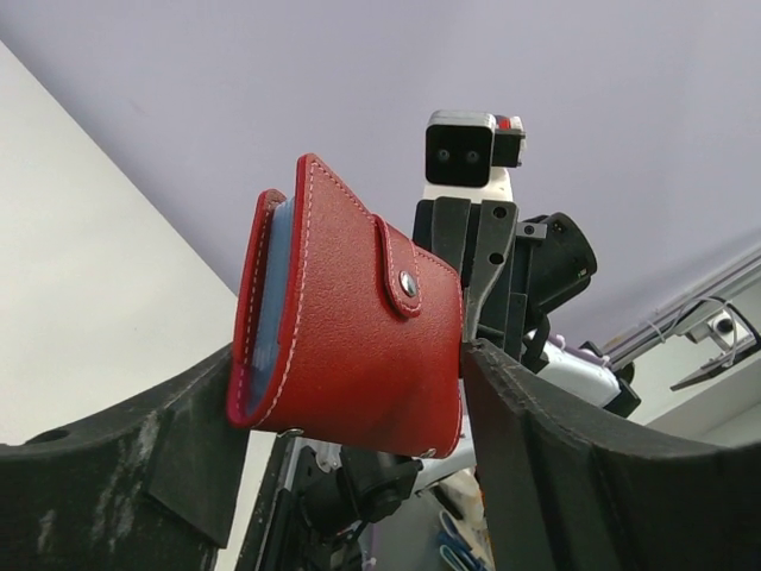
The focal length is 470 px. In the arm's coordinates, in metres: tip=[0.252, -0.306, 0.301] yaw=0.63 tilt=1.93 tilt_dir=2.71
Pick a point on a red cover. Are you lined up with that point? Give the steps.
Red cover: at (365, 374)
Going straight down, the gripper lands at: (363, 349)
Offset right in the image ≈ 0.002 m
Offset up in the image ≈ -0.015 m
Image right, in the arm's axes = (cos(yaw), sin(yaw)) = (cos(0.63), sin(0.63)) = (0.808, 0.589)
Image up, in the arm's axes = (-sin(yaw), cos(yaw)) = (-0.589, 0.808)
Move = offset right * image right + offset up * image up = 0.002 * (0.808, 0.589) + (-0.015) * (-0.589, 0.808) = (0.010, -0.011) m
New position = tip + move = (0.252, -0.306) + (0.010, -0.011) = (0.262, -0.317) m
Distance to move = sqrt(0.010^2 + (-0.011)^2) = 0.015 m
Lined up (within 0.02 m)? 0.015 < 0.02, so yes
